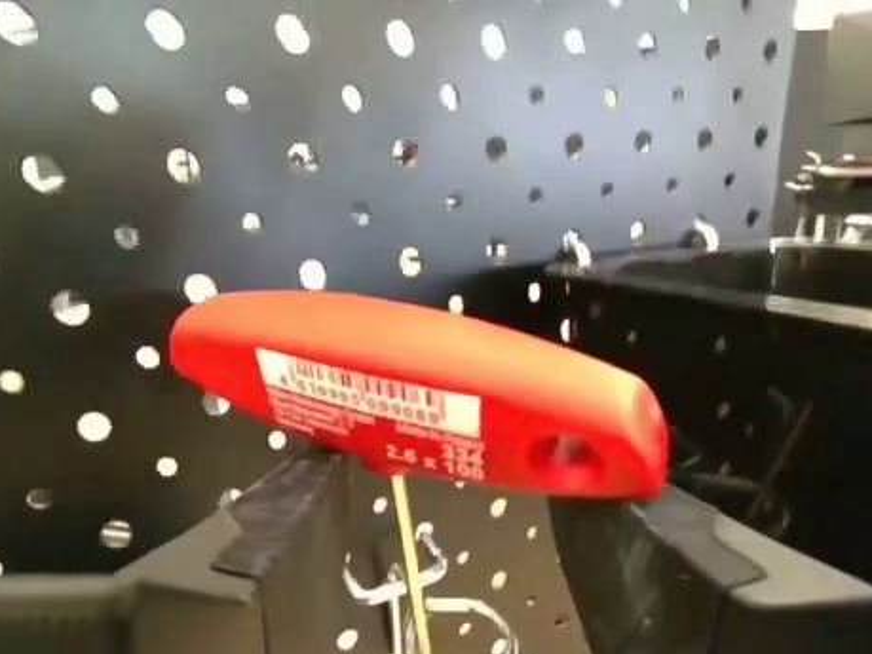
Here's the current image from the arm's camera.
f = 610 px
In your own frame, how far and which ways do you need to move to touch the red T-handled screwdriver located at column 415, row 386? Reply in plain English.
=> Estimate: 0.7 cm to the left, 2.3 cm up and 2.3 cm back.
How far should you strafe to line up with the peg board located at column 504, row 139? Tell me briefly.
=> Close to 2.4 cm to the right.
Could you estimate how far the peg board is from the camera? Tell me briefly.
=> Somewhere near 18.5 cm.
